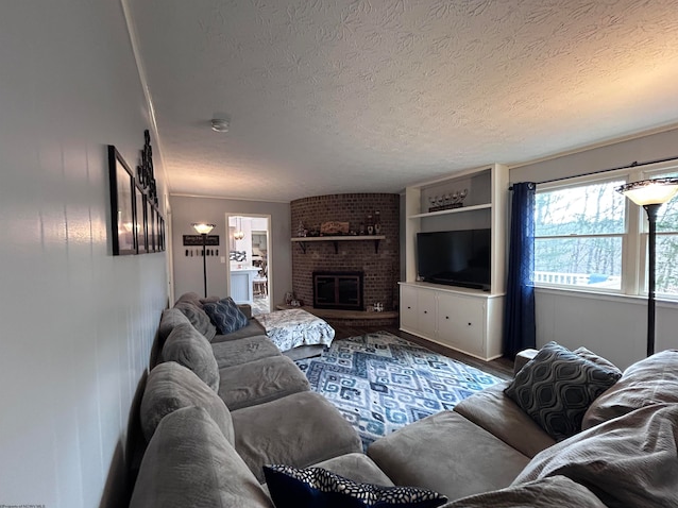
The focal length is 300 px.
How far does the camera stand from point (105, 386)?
86 centimetres

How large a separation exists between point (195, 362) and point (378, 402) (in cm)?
165

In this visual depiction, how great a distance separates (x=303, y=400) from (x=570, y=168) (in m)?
3.58

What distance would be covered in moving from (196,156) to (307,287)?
335 cm

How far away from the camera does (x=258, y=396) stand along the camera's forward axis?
76.2 inches

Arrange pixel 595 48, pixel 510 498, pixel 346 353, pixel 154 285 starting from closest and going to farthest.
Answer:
1. pixel 510 498
2. pixel 595 48
3. pixel 154 285
4. pixel 346 353

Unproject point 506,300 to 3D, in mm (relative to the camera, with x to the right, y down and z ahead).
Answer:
(2085, 576, 3717)

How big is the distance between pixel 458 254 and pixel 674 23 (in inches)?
119

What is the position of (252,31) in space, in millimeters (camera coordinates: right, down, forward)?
(-406, -1043, 1399)

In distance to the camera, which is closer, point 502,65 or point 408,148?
point 502,65

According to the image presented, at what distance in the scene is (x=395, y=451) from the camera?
136 cm

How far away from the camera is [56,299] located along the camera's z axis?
1.83 feet

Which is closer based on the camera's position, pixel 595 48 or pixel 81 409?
pixel 81 409

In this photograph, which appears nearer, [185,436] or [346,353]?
[185,436]

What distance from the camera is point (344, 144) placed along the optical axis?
2.86 metres

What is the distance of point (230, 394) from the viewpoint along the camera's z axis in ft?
6.31

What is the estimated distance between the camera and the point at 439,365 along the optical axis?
11.3 ft

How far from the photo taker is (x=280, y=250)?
20.7 ft

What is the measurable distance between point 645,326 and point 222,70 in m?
3.98

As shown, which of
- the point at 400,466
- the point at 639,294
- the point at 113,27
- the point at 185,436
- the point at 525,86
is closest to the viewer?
the point at 185,436

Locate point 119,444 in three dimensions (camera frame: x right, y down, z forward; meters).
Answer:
(-0.75, 0.65, 1.02)

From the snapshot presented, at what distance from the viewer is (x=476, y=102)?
2.08 metres

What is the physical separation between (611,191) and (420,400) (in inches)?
110
